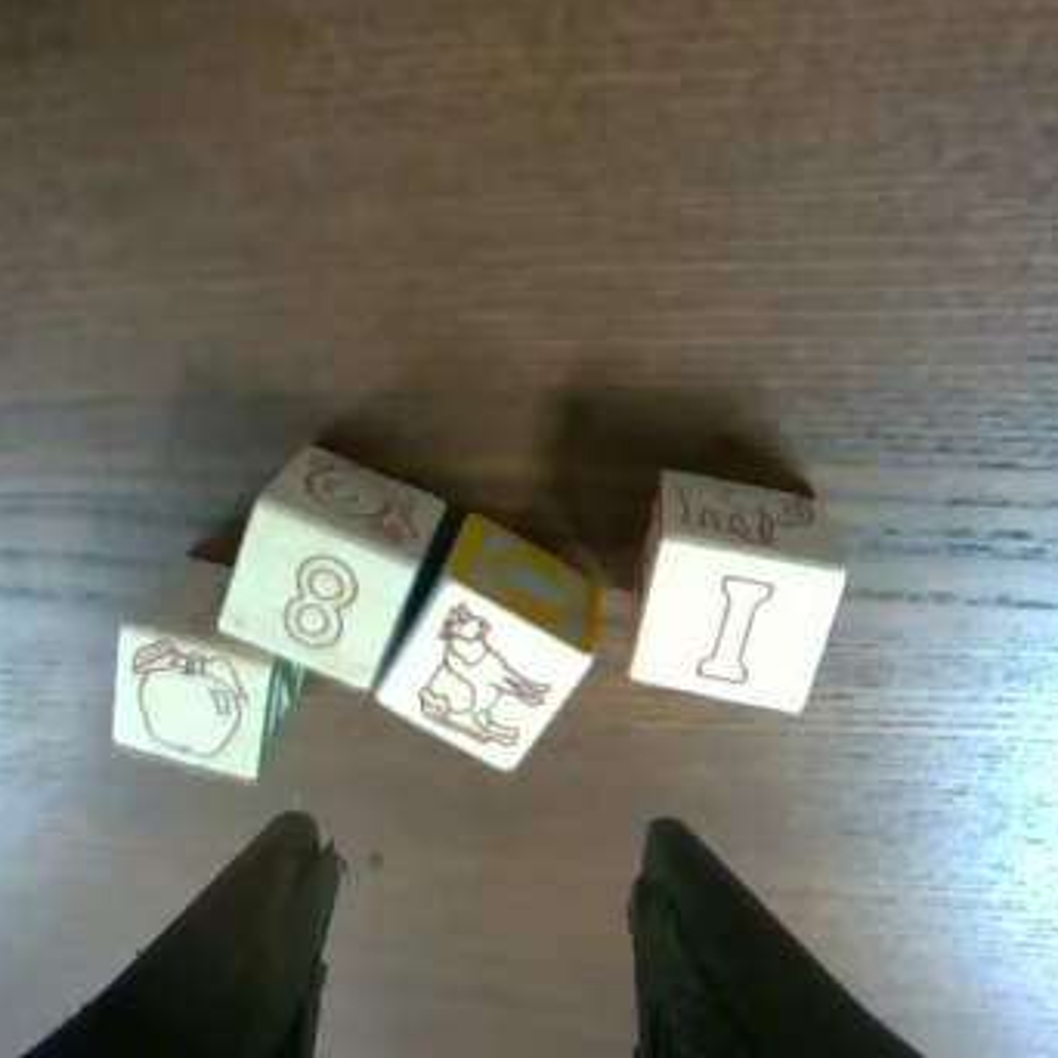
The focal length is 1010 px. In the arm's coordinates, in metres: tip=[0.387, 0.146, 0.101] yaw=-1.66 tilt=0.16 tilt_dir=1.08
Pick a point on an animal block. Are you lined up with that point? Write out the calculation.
Animal block: pixel (341, 521)
Where the gripper would land: (558, 476)
Gap right in the picture ≈ -0.036 m
Gap up in the picture ≈ 0.000 m
Picture right, in the arm's axes = (cos(yaw), sin(yaw)) = (cos(-1.66), sin(-1.66)) = (-0.089, -0.996)
Picture up, in the arm's axes = (-sin(yaw), cos(yaw)) = (0.996, -0.089)
Move = gap right × picture right + gap up × picture up = -0.036 × (-0.089, -0.996) + 0.000 × (0.996, -0.089) = (0.003, 0.036) m
Goal = tip + move = (0.387, 0.146) + (0.003, 0.036) = (0.390, 0.182) m
Distance to move = √(0.003² + 0.036²) = 0.036 m
Lined up (within 0.02 m)? 0.036 ≥ 0.02, so no
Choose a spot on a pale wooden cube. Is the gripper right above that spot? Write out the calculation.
Pale wooden cube: pixel (493, 660)
Where the gripper would land: (558, 476)
Gap right in the picture ≈ -0.009 m
Gap up in the picture ≈ -0.024 m
Picture right, in the arm's axes = (cos(yaw), sin(yaw)) = (cos(-1.66), sin(-1.66)) = (-0.089, -0.996)
Picture up, in the arm's axes = (-sin(yaw), cos(yaw)) = (0.996, -0.089)
Move = gap right × picture right + gap up × picture up = -0.009 × (-0.089, -0.996) + (-0.024) × (0.996, -0.089) = (-0.023, 0.011) m
Goal = tip + move = (0.387, 0.146) + (-0.023, 0.011) = (0.364, 0.157) m
Distance to move = √((-0.023)² + 0.011²) = 0.025 m
Lined up (within 0.02 m)? 0.025 ≥ 0.02, so no
